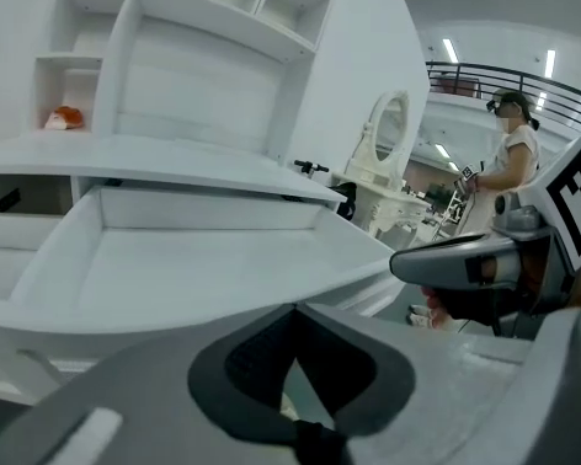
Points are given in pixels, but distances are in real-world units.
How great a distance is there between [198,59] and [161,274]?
0.84 metres

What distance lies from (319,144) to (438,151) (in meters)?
5.82

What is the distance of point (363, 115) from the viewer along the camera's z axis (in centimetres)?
111.5

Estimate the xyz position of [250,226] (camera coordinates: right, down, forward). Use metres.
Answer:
(-0.094, -0.012, 0.434)

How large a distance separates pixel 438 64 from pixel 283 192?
5.05 metres

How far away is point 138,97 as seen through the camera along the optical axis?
493 mm

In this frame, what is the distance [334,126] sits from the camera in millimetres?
1026

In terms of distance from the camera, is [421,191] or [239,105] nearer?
[239,105]

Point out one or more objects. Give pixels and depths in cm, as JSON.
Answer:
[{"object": "wide drawer", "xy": [179, 265], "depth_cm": 27.0}]

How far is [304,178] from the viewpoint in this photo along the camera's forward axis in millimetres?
596

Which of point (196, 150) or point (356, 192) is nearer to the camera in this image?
point (196, 150)

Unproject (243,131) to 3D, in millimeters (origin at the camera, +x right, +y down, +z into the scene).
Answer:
(-227, -478, 788)

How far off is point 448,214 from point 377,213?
20.080 ft

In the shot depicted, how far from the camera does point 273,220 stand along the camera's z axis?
46.0cm

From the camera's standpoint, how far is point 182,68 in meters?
0.52

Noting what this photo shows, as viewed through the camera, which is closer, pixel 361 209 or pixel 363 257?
pixel 363 257

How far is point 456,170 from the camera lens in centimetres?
486.9

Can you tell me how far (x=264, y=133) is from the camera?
2.771 ft
